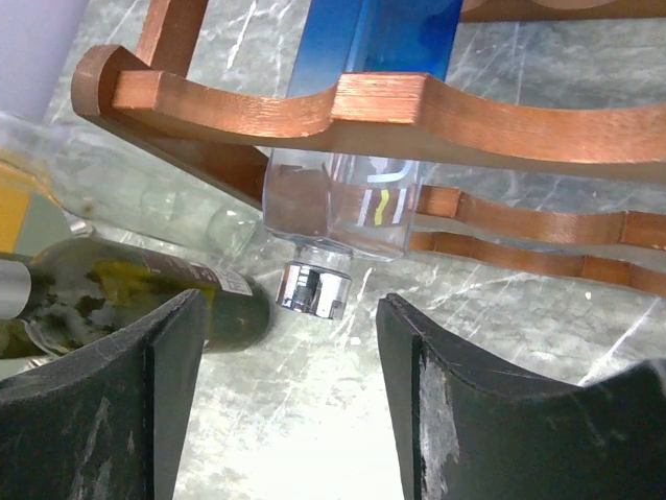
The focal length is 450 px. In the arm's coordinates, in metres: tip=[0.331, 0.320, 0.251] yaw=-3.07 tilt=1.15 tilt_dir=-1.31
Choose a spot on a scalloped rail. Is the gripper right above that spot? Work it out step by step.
Scalloped rail: at (615, 272)
Where the gripper would land: (423, 335)
Gap right in the image ≈ 0.131 m
Gap up in the image ≈ 0.035 m
Image right, in the arm's axes = (cos(yaw), sin(yaw)) = (cos(-3.07), sin(-3.07)) = (-0.997, -0.072)
Image up, in the arm's axes = (-sin(yaw), cos(yaw)) = (0.072, -0.997)
Move = gap right × image right + gap up × image up = 0.131 × (-0.997, -0.072) + 0.035 × (0.072, -0.997) = (-0.128, -0.044) m
Target = tip + move = (0.331, 0.320) + (-0.128, -0.044) = (0.203, 0.276) m
Length of the move = √((-0.128)² + (-0.044)²) = 0.135 m
Lined up (within 0.02 m)? 0.135 ≥ 0.02, so no
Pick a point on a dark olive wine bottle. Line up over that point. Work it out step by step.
Dark olive wine bottle: at (93, 283)
Where the gripper would land: (423, 335)
Gap right in the image ≈ -0.150 m
Gap up in the image ≈ 0.024 m
Image right, in the arm's axes = (cos(yaw), sin(yaw)) = (cos(-3.07), sin(-3.07)) = (-0.997, -0.072)
Image up, in the arm's axes = (-sin(yaw), cos(yaw)) = (0.072, -0.997)
Move = gap right × image right + gap up × image up = -0.150 × (-0.997, -0.072) + 0.024 × (0.072, -0.997) = (0.151, -0.013) m
Target = tip + move = (0.331, 0.320) + (0.151, -0.013) = (0.482, 0.307) m
Length of the move = √(0.151² + (-0.013)²) = 0.152 m
Lined up before moving (within 0.02 m)? 0.152 ≥ 0.02, so no
